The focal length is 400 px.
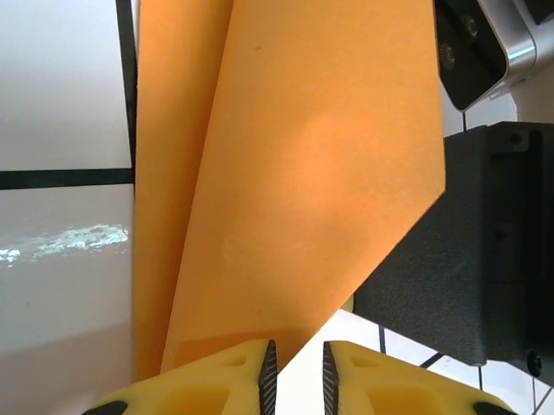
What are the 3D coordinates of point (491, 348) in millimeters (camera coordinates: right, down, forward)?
(53, 35, 96)

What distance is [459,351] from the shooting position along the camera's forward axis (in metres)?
0.096

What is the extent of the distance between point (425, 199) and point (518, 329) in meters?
0.044

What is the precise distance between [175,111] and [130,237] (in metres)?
0.036

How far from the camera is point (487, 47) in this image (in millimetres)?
124

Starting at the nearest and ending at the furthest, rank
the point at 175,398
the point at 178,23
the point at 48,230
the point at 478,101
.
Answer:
the point at 175,398
the point at 48,230
the point at 178,23
the point at 478,101

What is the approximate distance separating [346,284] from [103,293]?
5.9cm

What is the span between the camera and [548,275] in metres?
0.099

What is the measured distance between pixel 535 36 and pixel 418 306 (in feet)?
0.287

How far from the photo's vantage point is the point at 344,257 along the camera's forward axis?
97 mm

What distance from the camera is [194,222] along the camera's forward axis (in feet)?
0.353

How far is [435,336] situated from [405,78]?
0.212 ft

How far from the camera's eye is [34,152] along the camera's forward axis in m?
0.090

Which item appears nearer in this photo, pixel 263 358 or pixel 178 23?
pixel 263 358

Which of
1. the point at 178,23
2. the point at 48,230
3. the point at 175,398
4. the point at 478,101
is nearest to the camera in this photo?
the point at 175,398

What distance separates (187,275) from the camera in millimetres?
106

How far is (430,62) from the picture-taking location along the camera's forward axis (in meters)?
0.094

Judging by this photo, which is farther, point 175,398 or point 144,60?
point 144,60

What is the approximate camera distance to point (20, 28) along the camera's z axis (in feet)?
0.291

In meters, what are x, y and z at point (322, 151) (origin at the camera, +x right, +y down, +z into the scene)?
(0.011, -0.014, 0.099)

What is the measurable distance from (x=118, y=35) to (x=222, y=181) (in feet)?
0.147

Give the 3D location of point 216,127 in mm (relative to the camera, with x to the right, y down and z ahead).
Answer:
(-16, -21, 109)

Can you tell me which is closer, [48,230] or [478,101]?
[48,230]
